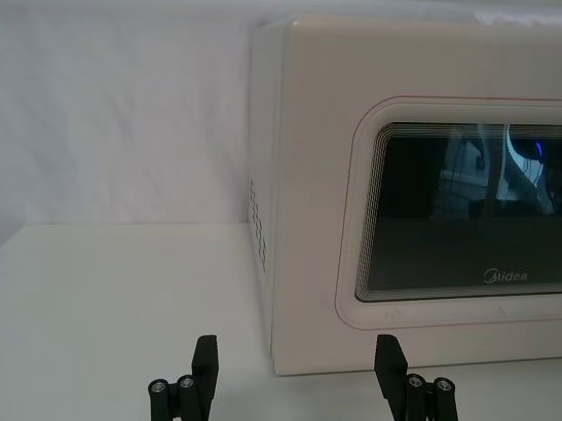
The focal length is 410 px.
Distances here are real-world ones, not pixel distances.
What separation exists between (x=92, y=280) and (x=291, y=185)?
284 millimetres

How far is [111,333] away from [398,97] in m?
0.30

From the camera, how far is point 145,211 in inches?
21.54

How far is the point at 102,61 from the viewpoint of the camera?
464 mm

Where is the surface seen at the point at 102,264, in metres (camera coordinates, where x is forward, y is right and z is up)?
(0.447, -0.198, -0.060)

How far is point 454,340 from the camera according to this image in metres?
0.30

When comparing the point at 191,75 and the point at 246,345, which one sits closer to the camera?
the point at 246,345

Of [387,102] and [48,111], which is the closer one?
[387,102]

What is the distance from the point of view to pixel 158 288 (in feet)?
1.35

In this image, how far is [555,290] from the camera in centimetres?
30.4

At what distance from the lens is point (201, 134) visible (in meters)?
0.52

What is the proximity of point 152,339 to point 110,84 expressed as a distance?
30.5 centimetres

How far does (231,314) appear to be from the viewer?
38.1 centimetres

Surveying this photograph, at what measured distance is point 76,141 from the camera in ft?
1.64

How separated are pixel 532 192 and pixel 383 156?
0.11 m

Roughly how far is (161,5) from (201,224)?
0.27m

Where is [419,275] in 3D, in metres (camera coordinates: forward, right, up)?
(0.281, 0.095, -0.045)

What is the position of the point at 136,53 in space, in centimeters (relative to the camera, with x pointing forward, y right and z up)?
(46.6, -16.8, 18.2)

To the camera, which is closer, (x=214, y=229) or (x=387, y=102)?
(x=387, y=102)

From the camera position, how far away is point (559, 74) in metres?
0.23

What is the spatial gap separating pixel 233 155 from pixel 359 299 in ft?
1.01

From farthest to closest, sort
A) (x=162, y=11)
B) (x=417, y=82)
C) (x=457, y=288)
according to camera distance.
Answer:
(x=162, y=11) → (x=457, y=288) → (x=417, y=82)

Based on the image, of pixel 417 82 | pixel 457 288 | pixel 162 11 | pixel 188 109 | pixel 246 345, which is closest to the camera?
pixel 417 82
